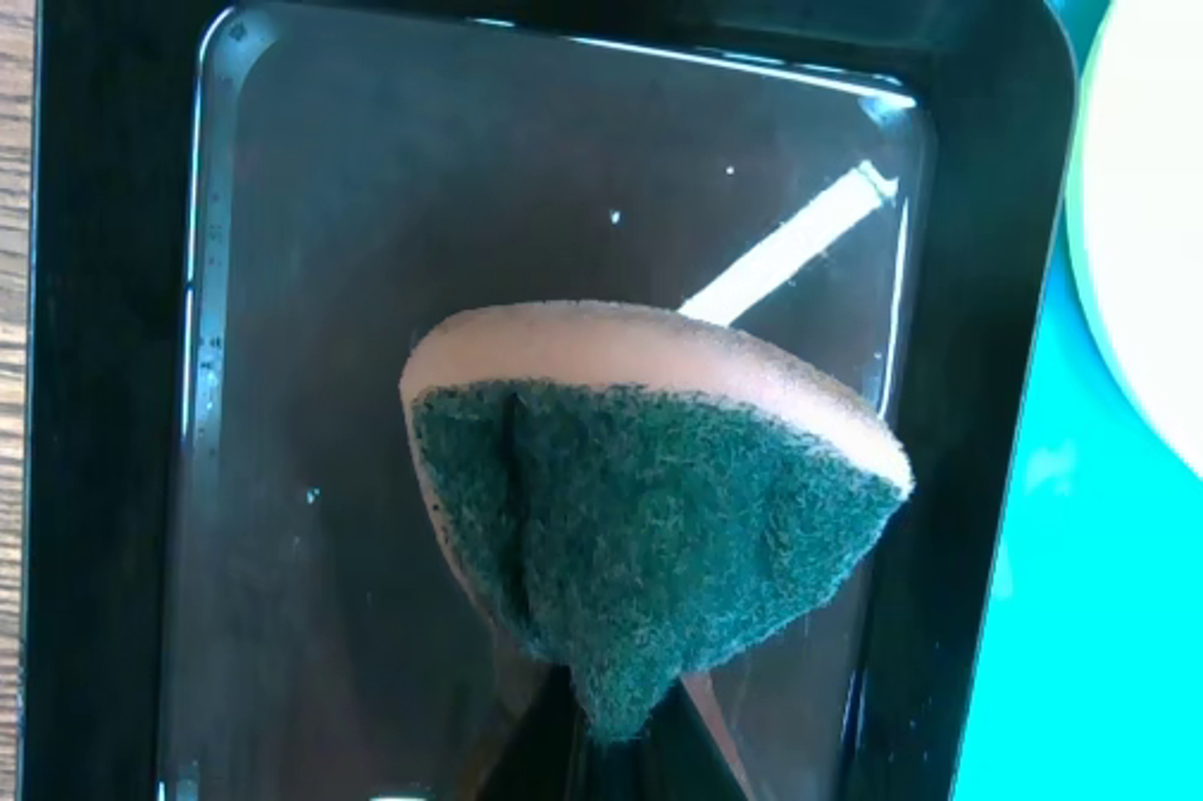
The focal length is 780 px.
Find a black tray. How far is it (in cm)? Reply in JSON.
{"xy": [975, 56], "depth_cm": 16.0}
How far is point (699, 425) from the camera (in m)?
0.078
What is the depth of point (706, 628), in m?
0.082
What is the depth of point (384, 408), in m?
0.184
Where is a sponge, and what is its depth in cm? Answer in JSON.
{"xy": [663, 475], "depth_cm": 7.8}
